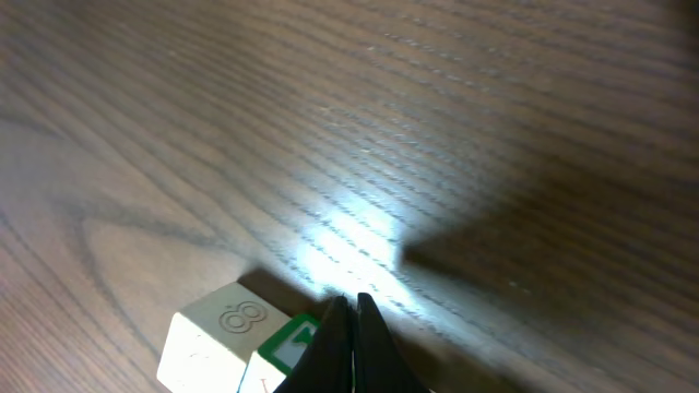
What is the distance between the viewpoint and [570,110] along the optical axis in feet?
0.30

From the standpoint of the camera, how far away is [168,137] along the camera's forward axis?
0.15 meters

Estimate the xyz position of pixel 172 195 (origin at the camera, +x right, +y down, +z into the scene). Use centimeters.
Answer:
(-7.4, 0.0, 14.9)

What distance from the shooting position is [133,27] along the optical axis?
14.7 cm

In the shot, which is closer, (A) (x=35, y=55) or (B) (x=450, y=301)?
(B) (x=450, y=301)

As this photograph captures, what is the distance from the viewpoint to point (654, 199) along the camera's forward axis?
3.42 inches

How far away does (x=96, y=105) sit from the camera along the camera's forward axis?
0.16 metres

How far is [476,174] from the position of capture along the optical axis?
0.335ft

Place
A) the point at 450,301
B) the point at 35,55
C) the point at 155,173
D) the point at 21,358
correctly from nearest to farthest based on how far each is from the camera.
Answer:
the point at 450,301
the point at 155,173
the point at 35,55
the point at 21,358

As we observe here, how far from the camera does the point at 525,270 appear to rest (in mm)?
100

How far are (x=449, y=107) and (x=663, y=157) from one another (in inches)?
2.08

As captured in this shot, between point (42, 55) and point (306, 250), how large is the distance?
0.17 metres

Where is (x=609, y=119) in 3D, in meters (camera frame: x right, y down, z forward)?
(0.067, -0.019, 0.089)

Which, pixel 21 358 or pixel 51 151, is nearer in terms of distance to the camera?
pixel 51 151

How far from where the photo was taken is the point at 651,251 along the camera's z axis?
0.289 ft

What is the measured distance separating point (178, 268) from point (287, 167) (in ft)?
0.23

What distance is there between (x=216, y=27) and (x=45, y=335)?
0.651 ft
